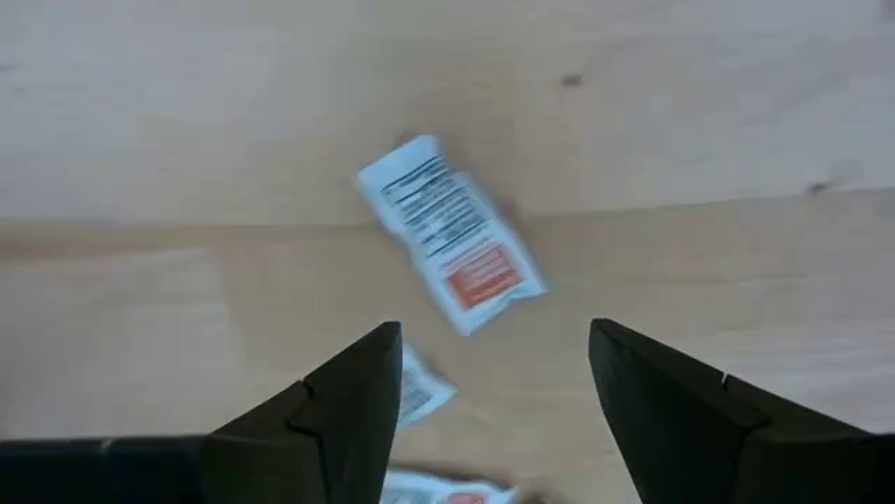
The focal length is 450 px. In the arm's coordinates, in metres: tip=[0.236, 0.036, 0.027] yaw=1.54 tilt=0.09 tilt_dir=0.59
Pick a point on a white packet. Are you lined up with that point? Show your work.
White packet: pixel (450, 233)
Spot straight below the gripper: (479, 276)
Error right in the picture ≈ -0.008 m
Error up in the picture ≈ 0.015 m
Picture right, in the arm's axes = (cos(yaw), sin(yaw)) = (cos(1.54), sin(1.54)) = (0.031, 1.000)
Picture up, in the arm's axes = (-sin(yaw), cos(yaw)) = (-1.000, 0.031)
Move = error right × picture right + error up × picture up = -0.008 × (0.031, 1.000) + 0.015 × (-1.000, 0.031) = (-0.015, -0.008) m
New position = tip + move = (0.236, 0.036) + (-0.015, -0.008) = (0.221, 0.028) m
Distance to move = √((-0.015)² + (-0.008)²) = 0.017 m
Lined up (within 0.02 m)? 0.017 < 0.02, so yes
